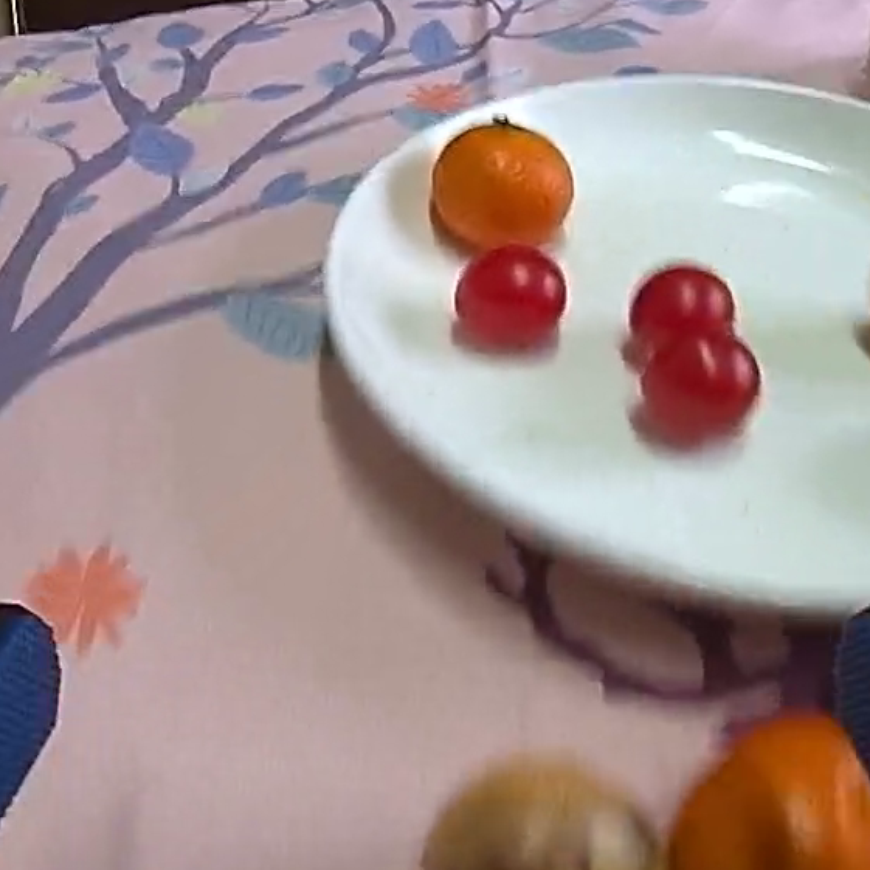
Query: Which direction, right or left, would a robot push the red cherry tomato near (506,304) to get it to the white plate near (773,185)?
(A) right
(B) left
Result: (A) right
Query: Does the red cherry tomato near (506,304) measure over 20 mm across?
(A) Yes
(B) No
Result: (A) Yes
